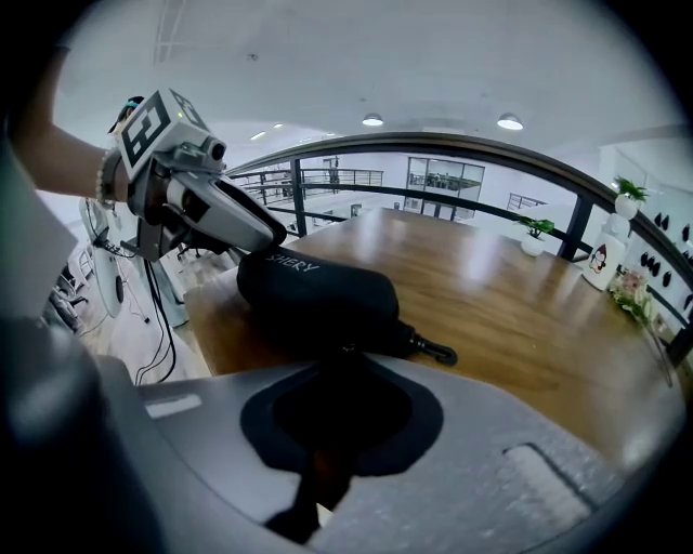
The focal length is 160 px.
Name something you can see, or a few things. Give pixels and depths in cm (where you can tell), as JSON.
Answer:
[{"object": "small black clip", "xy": [435, 350], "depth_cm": 11.3}, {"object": "tabletop", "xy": [531, 293]}]

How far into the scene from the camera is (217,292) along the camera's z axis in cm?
16.8

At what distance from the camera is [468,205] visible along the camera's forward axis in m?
0.510

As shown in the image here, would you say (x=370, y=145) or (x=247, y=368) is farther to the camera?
(x=370, y=145)

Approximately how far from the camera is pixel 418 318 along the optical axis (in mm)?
150

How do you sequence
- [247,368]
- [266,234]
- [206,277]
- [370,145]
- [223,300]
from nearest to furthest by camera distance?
[247,368]
[266,234]
[223,300]
[370,145]
[206,277]

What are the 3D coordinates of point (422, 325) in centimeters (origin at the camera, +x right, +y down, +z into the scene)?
(7.1, 5.2, 14.2)

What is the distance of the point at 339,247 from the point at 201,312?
8.79 inches

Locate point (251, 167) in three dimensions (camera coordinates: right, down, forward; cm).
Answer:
(-82.5, -89.2, 114.3)

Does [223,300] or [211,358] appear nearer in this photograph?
[211,358]

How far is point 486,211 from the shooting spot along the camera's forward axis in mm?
479

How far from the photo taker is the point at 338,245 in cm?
29.4

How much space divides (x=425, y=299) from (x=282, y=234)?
17.8cm

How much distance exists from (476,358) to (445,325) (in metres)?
0.043

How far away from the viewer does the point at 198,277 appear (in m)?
1.609

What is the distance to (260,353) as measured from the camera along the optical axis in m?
0.111

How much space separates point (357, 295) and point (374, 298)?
0.011 metres

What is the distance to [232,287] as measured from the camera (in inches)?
6.96
